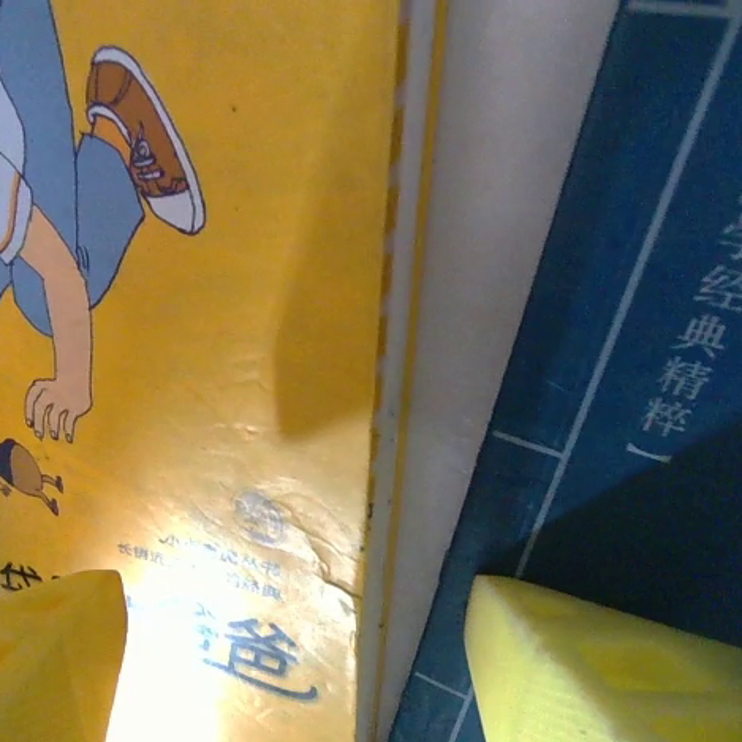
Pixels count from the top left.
Operator: left or right of the jaws: the dark blue book @ (689, 317)
Tell me briefly.
Robot: The dark blue book @ (689, 317)? right.
